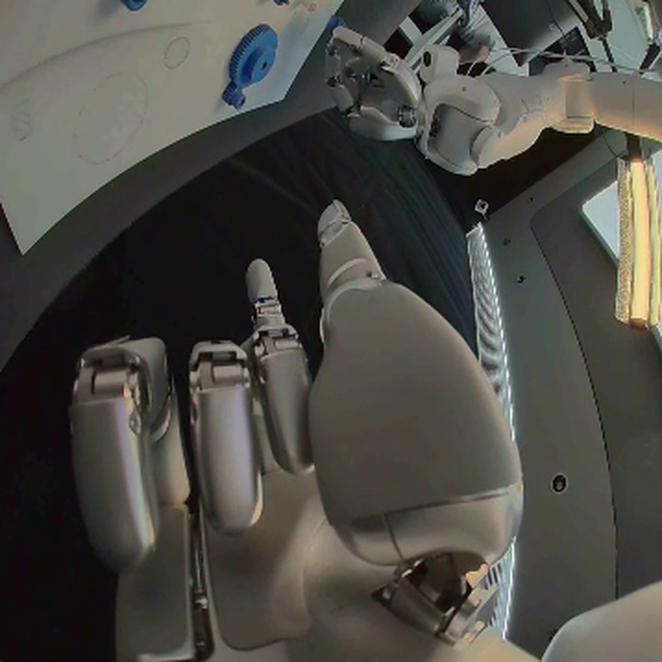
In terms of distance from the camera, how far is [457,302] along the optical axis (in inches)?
67.83

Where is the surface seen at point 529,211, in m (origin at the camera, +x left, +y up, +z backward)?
(-1.875, 0.874, -1.797)

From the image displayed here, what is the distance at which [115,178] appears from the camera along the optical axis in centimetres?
15.8

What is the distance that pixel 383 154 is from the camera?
1641 mm

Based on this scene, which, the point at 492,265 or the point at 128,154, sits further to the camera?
the point at 492,265

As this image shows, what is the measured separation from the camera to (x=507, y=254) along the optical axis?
182.0 cm

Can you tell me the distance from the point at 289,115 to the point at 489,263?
2133mm

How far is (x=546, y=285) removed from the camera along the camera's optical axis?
4.519 feet

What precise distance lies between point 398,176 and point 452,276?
0.74 meters

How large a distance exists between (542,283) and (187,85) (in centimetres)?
208.5

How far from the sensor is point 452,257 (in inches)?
74.61

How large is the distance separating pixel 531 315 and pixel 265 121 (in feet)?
5.97

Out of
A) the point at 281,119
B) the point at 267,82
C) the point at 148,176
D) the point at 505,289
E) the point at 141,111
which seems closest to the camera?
the point at 141,111

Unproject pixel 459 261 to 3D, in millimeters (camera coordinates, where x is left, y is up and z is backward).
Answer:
(-1132, 480, -1988)

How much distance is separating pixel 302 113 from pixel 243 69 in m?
0.37

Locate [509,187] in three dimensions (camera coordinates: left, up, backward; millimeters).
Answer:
(-1833, 1150, -1996)

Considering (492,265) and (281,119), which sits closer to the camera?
(281,119)

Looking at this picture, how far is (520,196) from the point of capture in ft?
6.47

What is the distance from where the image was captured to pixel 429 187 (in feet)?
6.76

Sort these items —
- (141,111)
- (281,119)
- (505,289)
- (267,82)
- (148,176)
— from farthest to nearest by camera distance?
(505,289) > (281,119) > (267,82) > (148,176) > (141,111)

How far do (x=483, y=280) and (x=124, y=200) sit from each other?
2.33 m

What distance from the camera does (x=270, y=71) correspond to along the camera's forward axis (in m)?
0.25

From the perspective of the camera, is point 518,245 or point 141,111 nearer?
point 141,111
